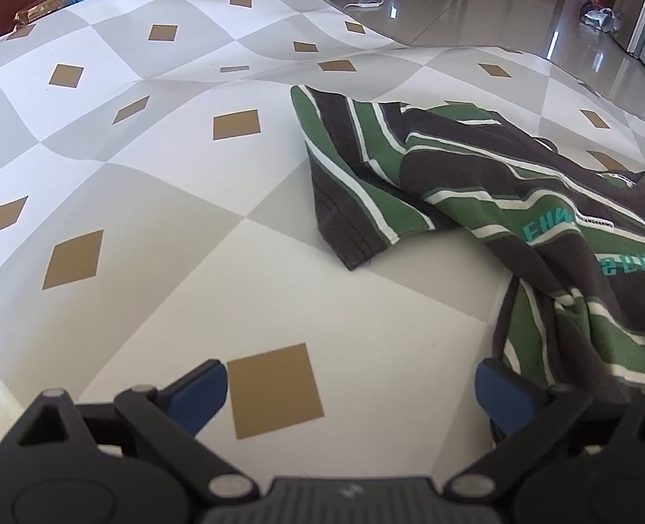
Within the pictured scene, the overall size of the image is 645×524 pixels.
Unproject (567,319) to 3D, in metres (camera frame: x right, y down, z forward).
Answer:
(0.134, 0.032, 0.194)

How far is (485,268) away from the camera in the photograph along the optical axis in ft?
0.833

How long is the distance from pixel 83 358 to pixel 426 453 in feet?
0.624

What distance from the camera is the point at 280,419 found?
0.608ft

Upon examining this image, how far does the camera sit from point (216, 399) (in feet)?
0.419

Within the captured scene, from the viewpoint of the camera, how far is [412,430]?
0.183 meters

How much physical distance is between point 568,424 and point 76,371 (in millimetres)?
228

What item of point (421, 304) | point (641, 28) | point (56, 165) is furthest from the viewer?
point (641, 28)

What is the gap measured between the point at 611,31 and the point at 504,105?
325.0 cm

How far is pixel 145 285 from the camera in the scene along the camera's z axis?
23.5cm

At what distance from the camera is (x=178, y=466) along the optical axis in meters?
0.065

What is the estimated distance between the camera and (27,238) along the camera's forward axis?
0.278 metres

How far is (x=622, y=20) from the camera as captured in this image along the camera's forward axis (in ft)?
6.705

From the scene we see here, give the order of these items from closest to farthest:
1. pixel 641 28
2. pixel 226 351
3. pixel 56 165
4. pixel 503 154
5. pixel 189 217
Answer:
1. pixel 226 351
2. pixel 189 217
3. pixel 503 154
4. pixel 56 165
5. pixel 641 28

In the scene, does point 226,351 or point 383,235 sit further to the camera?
point 383,235

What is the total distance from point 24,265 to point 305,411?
237 mm

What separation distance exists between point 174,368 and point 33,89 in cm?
47.9

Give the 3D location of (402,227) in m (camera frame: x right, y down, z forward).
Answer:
(0.049, -0.022, 0.248)

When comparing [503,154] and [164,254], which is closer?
[164,254]

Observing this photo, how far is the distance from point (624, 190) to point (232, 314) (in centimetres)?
36.1

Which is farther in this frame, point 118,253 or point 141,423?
point 118,253

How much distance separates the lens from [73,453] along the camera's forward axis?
0.063 meters

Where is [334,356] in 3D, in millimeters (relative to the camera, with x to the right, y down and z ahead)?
(6, 49, 210)
